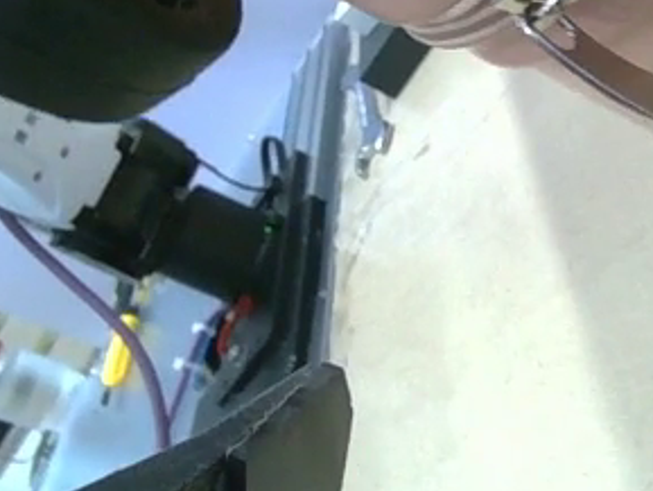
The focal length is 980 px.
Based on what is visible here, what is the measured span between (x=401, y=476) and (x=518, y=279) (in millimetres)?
87

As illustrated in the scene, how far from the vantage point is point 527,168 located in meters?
0.371

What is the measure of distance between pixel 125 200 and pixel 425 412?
0.890 ft

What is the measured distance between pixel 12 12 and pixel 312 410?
6.2 centimetres

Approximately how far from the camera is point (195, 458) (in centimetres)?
9.1

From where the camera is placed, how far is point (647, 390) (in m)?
0.253

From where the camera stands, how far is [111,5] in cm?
8.7

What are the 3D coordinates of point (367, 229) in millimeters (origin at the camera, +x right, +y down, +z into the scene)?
(23, -8, 522)

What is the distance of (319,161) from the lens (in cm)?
64.3

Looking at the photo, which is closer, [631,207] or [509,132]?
[631,207]

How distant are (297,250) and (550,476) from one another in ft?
1.081

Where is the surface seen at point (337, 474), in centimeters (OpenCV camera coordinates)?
(0.2, 3.1, 14.1)

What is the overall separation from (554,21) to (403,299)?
30.6 cm

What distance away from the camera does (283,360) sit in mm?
116

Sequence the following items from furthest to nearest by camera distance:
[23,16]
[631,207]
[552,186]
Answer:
1. [552,186]
2. [631,207]
3. [23,16]

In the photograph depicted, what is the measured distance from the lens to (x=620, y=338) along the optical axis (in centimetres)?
27.2

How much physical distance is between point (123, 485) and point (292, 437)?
0.120ft

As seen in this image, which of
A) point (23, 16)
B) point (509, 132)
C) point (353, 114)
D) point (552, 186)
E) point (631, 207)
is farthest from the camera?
point (353, 114)

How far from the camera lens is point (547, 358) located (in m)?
0.306

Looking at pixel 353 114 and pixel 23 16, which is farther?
pixel 353 114

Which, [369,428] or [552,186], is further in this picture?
[369,428]

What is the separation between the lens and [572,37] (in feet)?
0.454

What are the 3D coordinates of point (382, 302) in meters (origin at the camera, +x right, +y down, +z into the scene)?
(0.027, 0.026, 0.459)
